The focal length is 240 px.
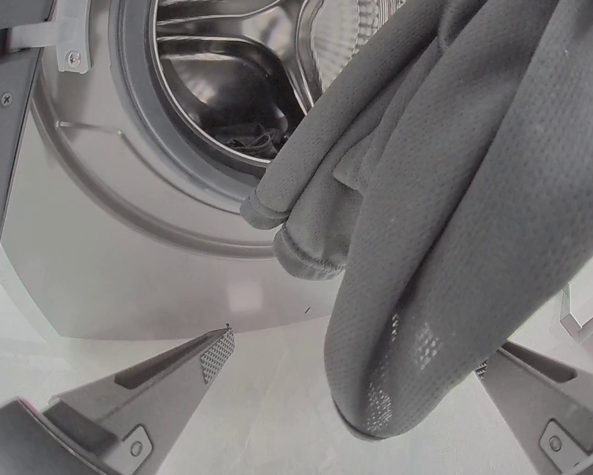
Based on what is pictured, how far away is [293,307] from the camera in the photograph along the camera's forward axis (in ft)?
1.41

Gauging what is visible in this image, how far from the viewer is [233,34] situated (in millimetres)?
309

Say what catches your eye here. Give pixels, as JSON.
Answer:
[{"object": "garment", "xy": [497, 132]}]

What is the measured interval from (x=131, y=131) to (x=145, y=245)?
0.368 ft

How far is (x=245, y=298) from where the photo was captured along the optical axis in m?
0.35

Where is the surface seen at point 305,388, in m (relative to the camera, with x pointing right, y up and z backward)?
(0.008, -0.279, -0.408)

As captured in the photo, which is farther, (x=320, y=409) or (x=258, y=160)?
(x=320, y=409)

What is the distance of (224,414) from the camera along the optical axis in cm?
33.5

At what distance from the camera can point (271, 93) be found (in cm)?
41.7

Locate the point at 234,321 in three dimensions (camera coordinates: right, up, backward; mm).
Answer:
(-105, -139, -392)

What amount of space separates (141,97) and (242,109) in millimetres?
332

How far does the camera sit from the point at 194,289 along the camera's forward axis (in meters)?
0.29

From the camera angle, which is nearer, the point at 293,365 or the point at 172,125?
the point at 172,125

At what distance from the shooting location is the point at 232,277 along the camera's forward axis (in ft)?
0.98

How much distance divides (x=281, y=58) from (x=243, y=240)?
336 millimetres

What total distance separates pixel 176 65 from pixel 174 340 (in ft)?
1.52

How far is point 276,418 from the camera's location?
35.4cm

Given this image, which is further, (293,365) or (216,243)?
(293,365)
